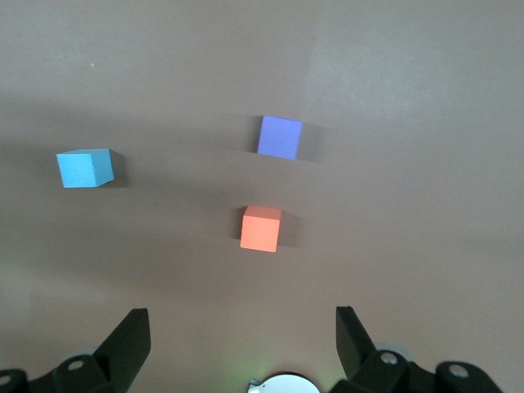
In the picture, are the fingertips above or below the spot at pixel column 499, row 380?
Above.
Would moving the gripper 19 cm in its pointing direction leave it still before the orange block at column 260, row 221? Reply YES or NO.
YES.
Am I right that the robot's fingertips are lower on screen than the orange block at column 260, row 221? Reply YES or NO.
YES.
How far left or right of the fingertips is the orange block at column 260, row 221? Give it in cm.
Right 0.9 cm.
